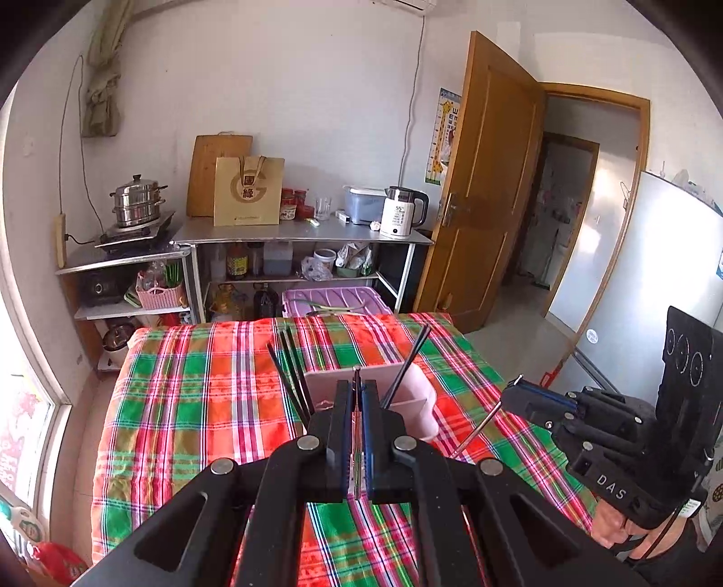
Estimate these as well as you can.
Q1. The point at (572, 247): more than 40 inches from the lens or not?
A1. yes

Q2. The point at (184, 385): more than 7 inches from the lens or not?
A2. yes

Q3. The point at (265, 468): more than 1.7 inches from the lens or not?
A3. yes

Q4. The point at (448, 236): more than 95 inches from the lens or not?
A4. no

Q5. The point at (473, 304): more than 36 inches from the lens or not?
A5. yes

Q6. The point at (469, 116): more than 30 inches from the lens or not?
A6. yes

